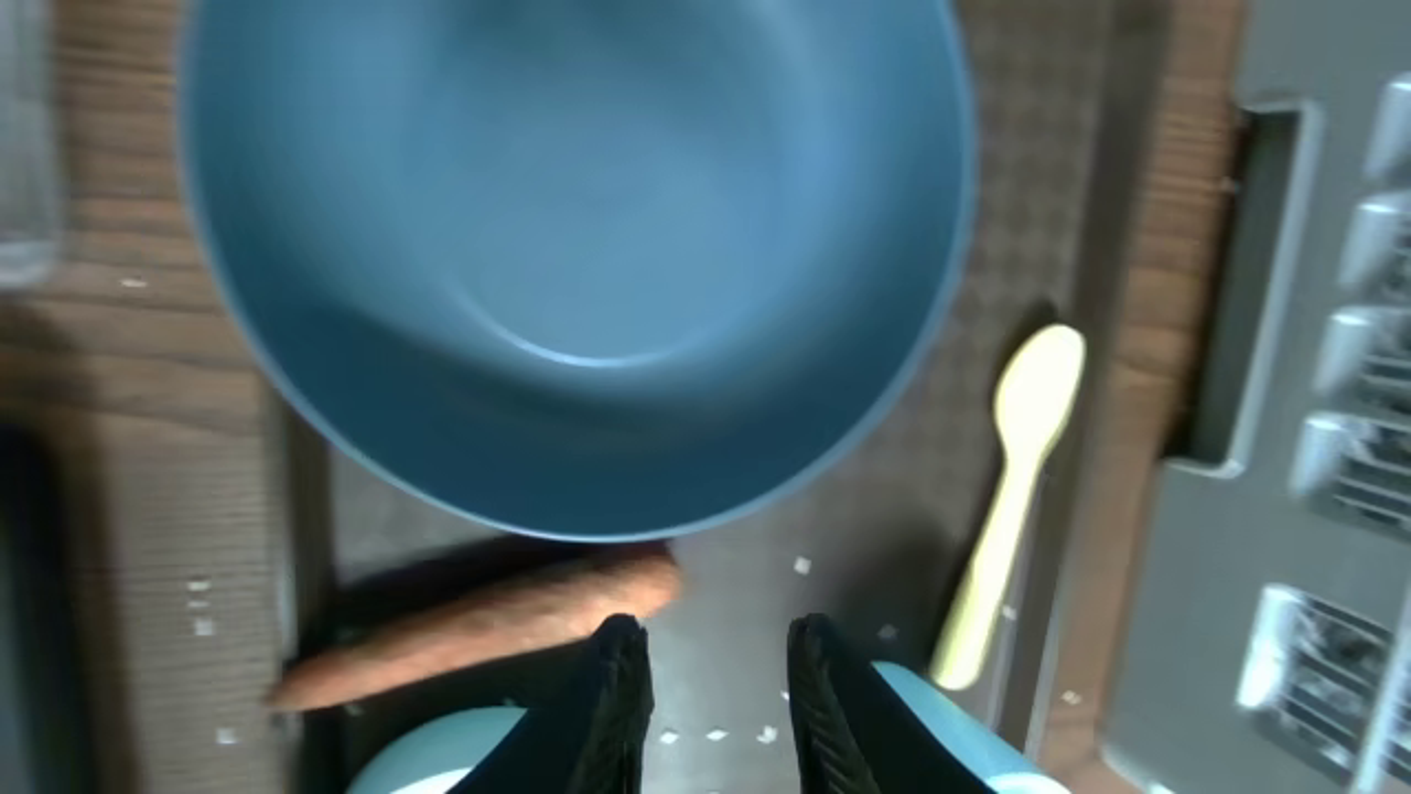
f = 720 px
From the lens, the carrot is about 228 mm away.
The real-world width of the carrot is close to 21 mm.
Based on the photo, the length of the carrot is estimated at 126 mm.
